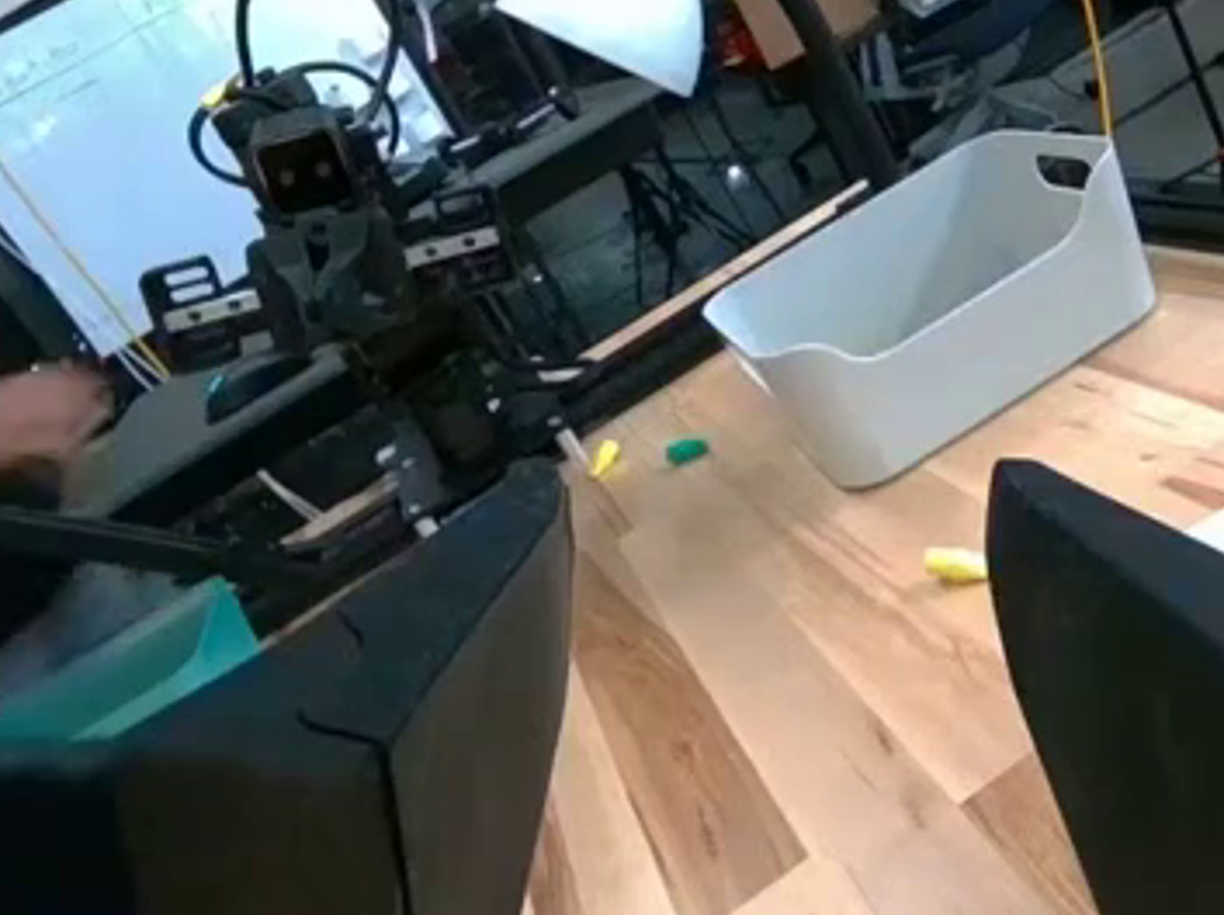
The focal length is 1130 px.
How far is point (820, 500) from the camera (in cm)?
52.4
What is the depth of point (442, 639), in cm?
6.8
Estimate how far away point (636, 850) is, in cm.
37.6
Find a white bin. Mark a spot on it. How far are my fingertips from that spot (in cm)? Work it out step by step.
Where the fingertips would meet: pixel (799, 506), depth ≈ 10.9 cm
White bin: pixel (951, 265), depth ≈ 63.4 cm
Forward = object depth - fingertip depth = 63.4 - 10.9 = 52.5 cm
Right of the fingertips ≈ 13.7 cm
Down from the fingertips ≈ -4.6 cm
Total distance = √(forward² + right² + down²) = √(52.5² + 13.7² + (-4.6)²) = 54.5 cm
